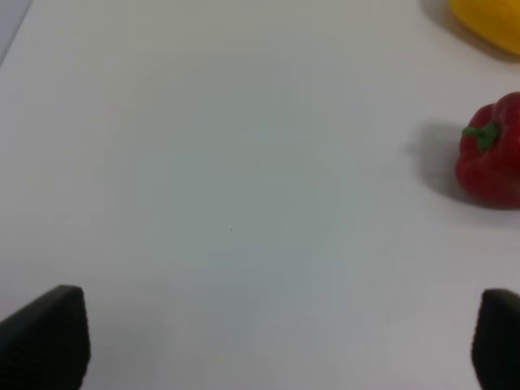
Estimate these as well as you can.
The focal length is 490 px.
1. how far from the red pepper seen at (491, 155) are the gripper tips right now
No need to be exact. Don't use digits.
Twenty-eight centimetres
